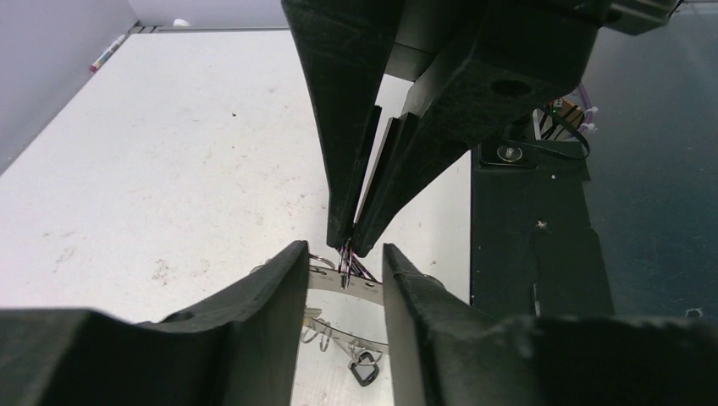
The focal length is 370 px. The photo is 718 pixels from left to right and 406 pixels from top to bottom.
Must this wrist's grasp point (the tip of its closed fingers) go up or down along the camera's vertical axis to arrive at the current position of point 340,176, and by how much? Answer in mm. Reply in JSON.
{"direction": "up", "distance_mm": 28}

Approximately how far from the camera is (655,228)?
39.3cm

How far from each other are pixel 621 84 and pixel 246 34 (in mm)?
657

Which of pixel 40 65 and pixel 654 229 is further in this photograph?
pixel 40 65

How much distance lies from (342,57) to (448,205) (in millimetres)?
375

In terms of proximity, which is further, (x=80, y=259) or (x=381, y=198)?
(x=80, y=259)

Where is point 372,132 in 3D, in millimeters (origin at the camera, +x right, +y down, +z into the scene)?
(5, -23, 113)

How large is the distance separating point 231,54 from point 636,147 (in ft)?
2.198

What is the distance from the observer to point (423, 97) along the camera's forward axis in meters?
0.103

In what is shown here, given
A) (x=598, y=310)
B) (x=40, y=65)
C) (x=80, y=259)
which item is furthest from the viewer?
(x=40, y=65)

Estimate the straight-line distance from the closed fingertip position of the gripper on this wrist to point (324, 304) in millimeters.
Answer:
252

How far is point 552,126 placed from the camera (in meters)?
0.493

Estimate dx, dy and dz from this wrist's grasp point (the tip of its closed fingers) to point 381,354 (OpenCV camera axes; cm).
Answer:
(2.9, 12.4, 20.0)

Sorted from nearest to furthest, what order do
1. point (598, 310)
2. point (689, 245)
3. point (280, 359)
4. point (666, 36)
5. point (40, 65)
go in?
1. point (280, 359)
2. point (598, 310)
3. point (689, 245)
4. point (666, 36)
5. point (40, 65)

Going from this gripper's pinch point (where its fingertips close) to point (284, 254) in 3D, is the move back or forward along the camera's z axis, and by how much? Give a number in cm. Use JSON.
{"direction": "back", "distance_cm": 2.4}

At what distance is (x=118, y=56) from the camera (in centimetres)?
73.5

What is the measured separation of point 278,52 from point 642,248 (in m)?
0.628

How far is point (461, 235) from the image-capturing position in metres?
0.414

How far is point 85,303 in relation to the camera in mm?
418

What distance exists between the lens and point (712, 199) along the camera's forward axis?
1.334ft

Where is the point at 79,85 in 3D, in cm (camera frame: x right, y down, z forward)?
(-54.4, -23.9, 70.9)

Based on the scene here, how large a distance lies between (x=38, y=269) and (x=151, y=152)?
209 millimetres

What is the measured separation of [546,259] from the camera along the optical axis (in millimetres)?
384

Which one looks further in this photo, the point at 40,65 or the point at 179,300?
the point at 40,65

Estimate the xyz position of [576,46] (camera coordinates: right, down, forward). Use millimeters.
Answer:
(41, -30, 68)

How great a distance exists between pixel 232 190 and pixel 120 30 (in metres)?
0.600

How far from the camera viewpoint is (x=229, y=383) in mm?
62
